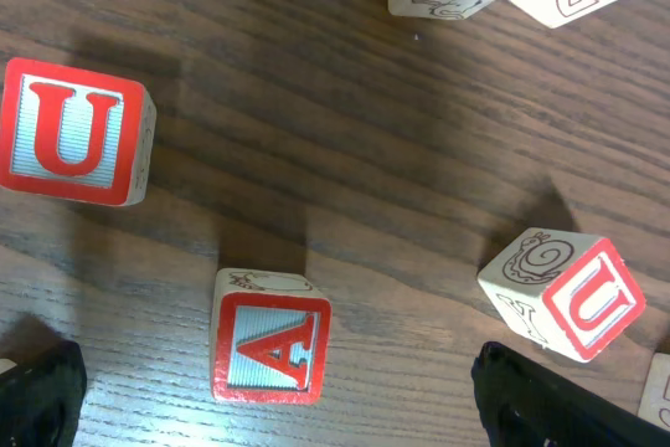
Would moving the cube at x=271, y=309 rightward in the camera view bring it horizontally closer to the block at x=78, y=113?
no

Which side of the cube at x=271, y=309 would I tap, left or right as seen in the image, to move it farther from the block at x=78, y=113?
left

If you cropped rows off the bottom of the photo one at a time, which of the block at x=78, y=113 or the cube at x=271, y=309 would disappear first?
the cube

